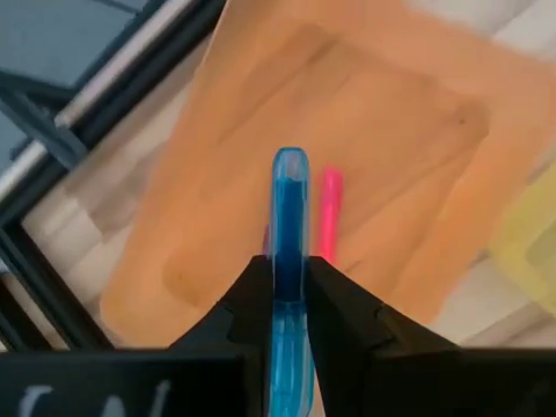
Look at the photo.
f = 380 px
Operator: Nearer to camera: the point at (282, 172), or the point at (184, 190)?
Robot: point at (282, 172)
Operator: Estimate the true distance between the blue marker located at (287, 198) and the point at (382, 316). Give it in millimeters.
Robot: 41
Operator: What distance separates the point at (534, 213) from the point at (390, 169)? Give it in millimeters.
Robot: 99
